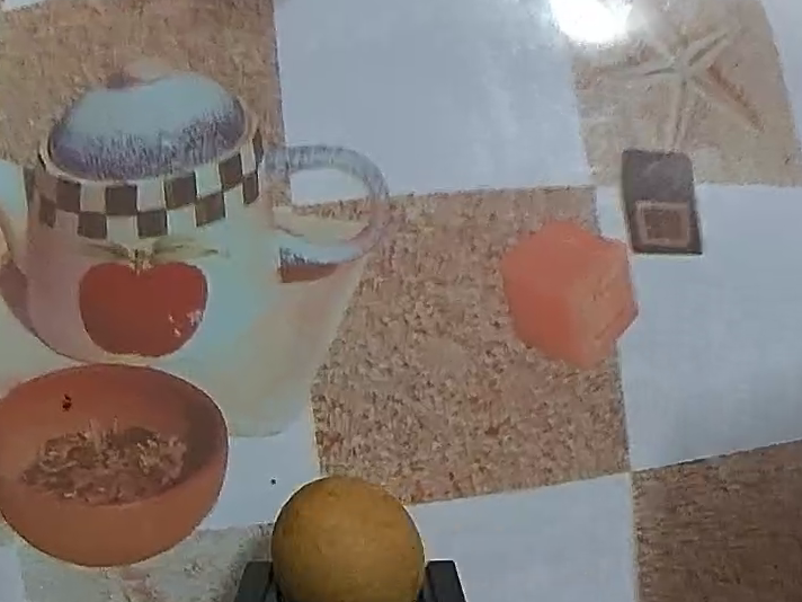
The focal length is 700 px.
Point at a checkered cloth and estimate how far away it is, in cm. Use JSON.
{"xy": [760, 521], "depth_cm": 14.3}
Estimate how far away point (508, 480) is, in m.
0.14
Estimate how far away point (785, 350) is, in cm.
14.5
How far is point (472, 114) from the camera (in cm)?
14.0
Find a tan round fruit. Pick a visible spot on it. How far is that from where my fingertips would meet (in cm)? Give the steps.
Where the fingertips would meet: pixel (350, 584), depth ≈ 13.1 cm
Tan round fruit: pixel (347, 551), depth ≈ 10.4 cm
Ahead = object depth - fingertip depth = 10.4 - 13.1 = -2.7 cm
Right of the fingertips ≈ 0.0 cm
Down from the fingertips ≈ -1.2 cm
Straight-line distance = √(ahead² + right² + down²) = √((-2.7)² + 0.0² + (-1.2)²) = 3.0 cm
